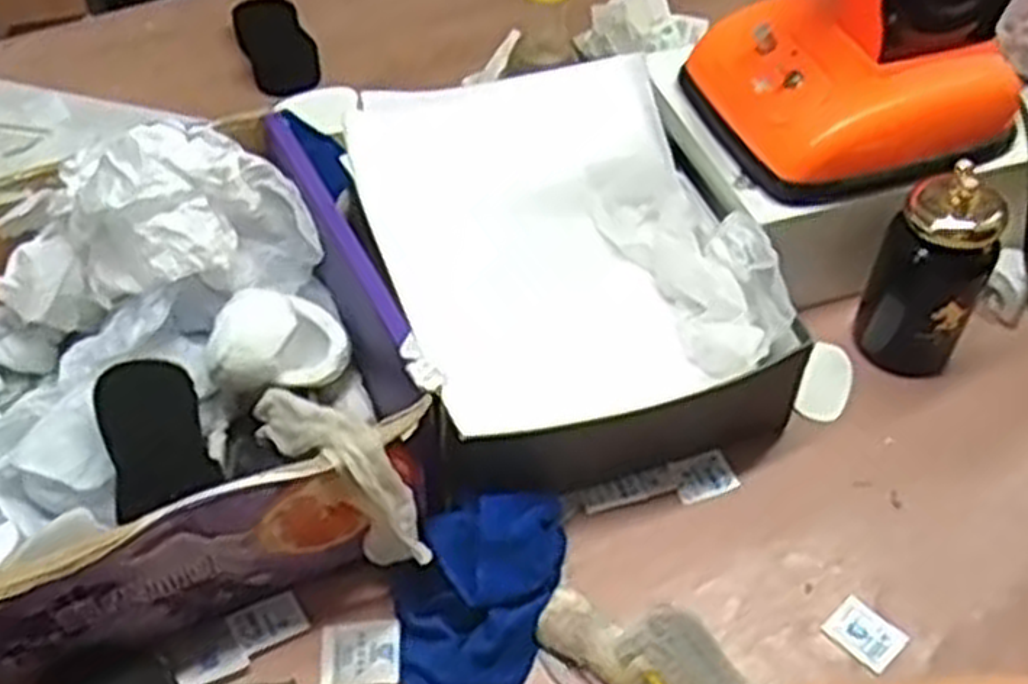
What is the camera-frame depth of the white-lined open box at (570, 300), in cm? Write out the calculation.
Edge pixels: (270, 117), (784, 423)
Real size parallel to the image plane ≈ 45.1 cm
Apparent size = √((784 − 270)² + (423 − 117)²) = 598 px
Focal length ≈ 1120 px
Distance = focal length × real size ÷ apparent size = 1120 × 45.1 ÷ 598 = 84.5 cm
